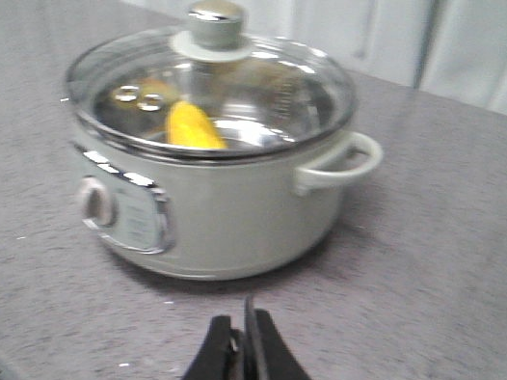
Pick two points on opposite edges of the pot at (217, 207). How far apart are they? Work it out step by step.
Actual span ≈ 24.8 cm
Opposite edges: (78, 204), (352, 83)
Span in pixels = √((352 − 78)² + (204 − 83)²) = 300 px
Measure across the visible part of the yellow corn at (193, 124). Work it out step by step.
Actual span ≈ 5.0 cm
Opposite edges: (167, 120), (216, 129)
Span in pixels = √((216 − 167)² + (129 − 120)²) = 50 px
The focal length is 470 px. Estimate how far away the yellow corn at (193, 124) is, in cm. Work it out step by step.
Distance = focal length × actual span / span in pixels = 470 × 5.0 / 50 = 47.0 cm
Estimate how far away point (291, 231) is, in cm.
37.6
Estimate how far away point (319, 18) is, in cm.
75.1
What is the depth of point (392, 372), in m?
0.35
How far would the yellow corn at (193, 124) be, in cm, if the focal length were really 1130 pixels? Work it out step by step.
Distance = focal length × actual span / span in pixels = 1130 × 5.0 / 50 = 113.0 cm
